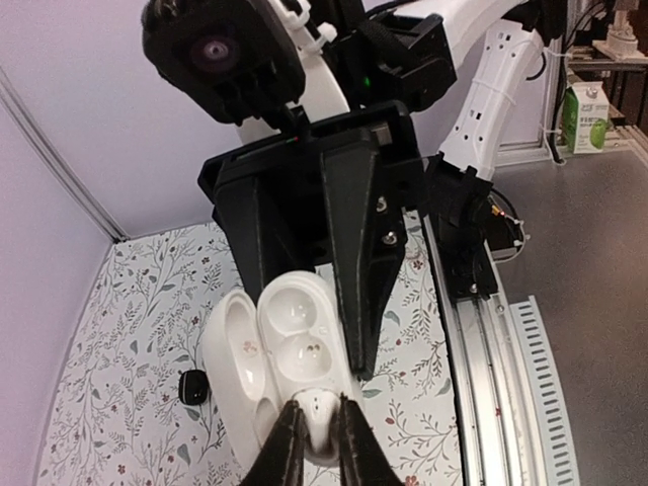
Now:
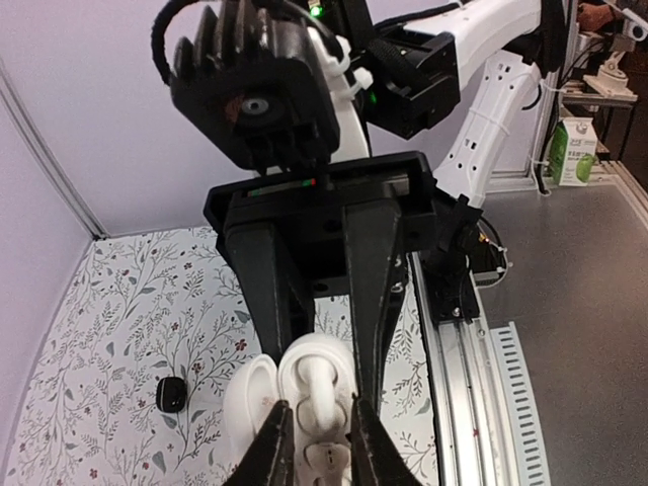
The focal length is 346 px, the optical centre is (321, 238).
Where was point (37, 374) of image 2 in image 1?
[65, 376]
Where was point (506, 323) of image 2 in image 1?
[526, 297]
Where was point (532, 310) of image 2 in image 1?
[552, 282]
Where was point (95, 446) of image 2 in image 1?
[122, 442]
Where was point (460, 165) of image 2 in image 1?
[466, 137]
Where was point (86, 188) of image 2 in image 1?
[102, 194]
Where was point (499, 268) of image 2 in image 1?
[516, 242]
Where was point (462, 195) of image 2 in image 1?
[469, 167]
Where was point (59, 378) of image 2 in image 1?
[86, 379]
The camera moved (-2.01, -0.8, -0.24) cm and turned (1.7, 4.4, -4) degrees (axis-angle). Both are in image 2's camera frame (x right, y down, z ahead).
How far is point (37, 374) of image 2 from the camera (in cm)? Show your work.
In image 1: (65, 376)
Lens distortion: too large to triangulate
Depth by eye ≈ 47.2 cm
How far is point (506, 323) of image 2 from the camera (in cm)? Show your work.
In image 1: (526, 297)
Lens distortion: too large to triangulate
Depth by eye ≈ 42.4 cm
